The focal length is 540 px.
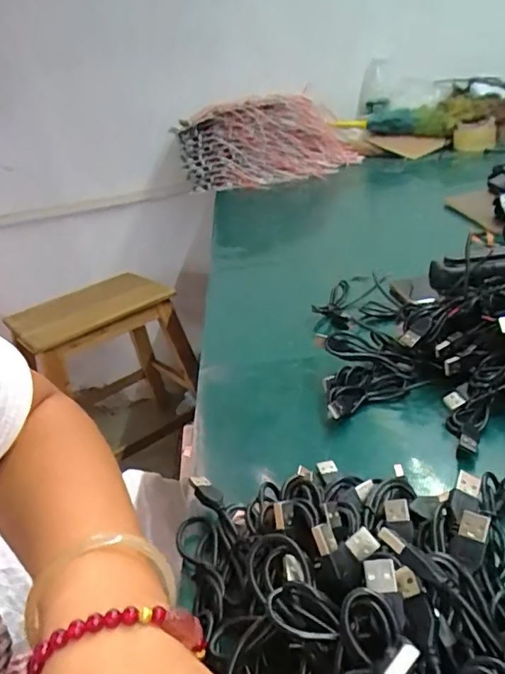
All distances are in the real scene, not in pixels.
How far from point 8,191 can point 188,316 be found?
64.6cm

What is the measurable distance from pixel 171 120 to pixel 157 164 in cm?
11.6

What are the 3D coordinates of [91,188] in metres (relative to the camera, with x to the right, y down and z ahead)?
(-0.457, -0.423, 1.537)

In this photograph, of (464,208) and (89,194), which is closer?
(464,208)

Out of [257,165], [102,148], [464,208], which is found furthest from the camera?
[102,148]

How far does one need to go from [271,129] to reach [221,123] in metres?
0.118

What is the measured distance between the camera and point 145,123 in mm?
1372

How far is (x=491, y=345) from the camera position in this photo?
1.451 ft

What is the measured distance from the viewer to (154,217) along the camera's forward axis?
147.7cm

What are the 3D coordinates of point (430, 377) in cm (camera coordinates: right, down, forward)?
(15.3, 3.4, 46.3)

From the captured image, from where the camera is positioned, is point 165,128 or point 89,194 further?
point 89,194

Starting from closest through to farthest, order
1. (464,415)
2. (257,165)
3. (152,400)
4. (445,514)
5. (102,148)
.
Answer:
(445,514) → (464,415) → (257,165) → (102,148) → (152,400)

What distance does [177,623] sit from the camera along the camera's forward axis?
0.196 meters

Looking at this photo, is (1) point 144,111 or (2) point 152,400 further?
(2) point 152,400

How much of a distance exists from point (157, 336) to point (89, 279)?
298 millimetres

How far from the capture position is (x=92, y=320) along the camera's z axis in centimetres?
137.0

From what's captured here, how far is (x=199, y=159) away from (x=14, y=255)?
2.336 feet

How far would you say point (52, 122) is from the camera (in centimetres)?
151.9

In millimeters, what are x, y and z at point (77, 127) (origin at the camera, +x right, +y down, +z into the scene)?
(-486, -582, 1501)

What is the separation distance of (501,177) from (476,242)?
0.505 feet

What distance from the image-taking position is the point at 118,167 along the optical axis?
1.479 meters

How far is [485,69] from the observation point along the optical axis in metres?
1.486

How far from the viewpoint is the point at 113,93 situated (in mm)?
1409
